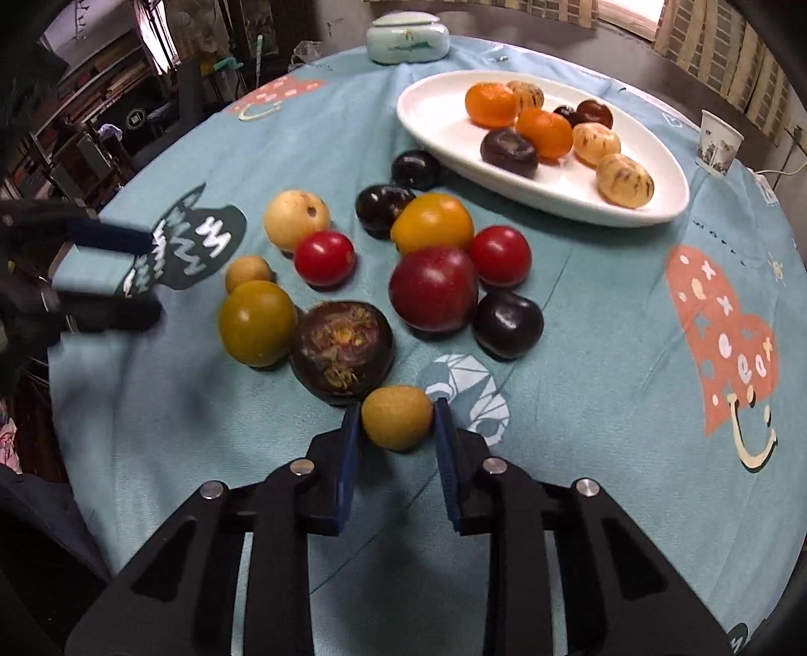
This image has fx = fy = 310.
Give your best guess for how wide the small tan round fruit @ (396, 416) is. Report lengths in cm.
2.7 centimeters wide.
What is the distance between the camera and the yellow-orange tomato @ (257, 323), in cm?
Close to 12.3 centimeters.
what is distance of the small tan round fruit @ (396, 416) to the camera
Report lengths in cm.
Looks like 10.8 centimeters.
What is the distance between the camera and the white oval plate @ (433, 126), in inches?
Maybe 8.5 inches.
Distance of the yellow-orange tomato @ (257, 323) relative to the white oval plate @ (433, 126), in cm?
Roughly 21.0 centimeters.
